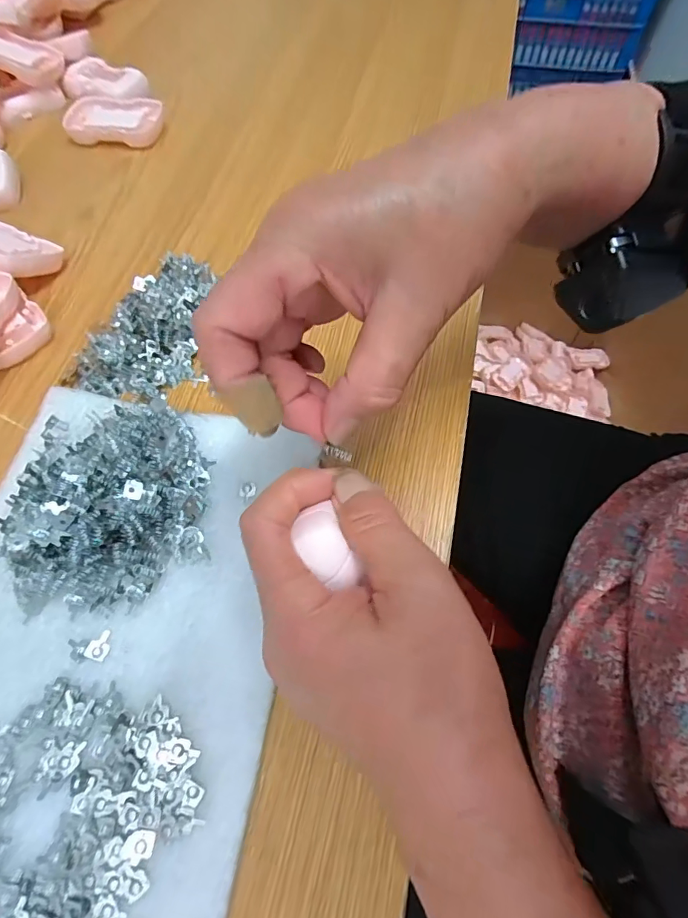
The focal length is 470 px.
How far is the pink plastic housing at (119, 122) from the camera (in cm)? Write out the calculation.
Edges: (62, 121), (163, 123)
Real size ≈ 9.7 cm
Size in the image = √((163 − 62)² + (123 − 121)²) = 101 px
Depth = focal length × real size ÷ size in the image = 470 × 9.7 ÷ 101 = 45.1 cm
